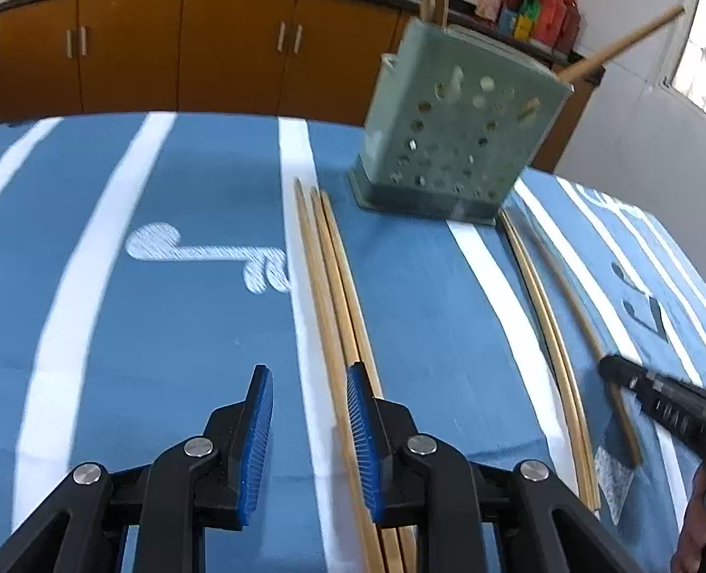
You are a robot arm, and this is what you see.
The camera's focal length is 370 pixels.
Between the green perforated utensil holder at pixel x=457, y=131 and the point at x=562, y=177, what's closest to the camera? the green perforated utensil holder at pixel x=457, y=131
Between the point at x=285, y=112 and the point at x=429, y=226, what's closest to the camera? the point at x=429, y=226
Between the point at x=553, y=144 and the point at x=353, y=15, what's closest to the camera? the point at x=353, y=15
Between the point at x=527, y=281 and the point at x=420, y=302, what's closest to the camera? the point at x=420, y=302
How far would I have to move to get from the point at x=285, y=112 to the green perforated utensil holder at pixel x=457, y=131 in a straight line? about 125.7 centimetres
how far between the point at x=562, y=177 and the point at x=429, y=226 about 201.2 centimetres
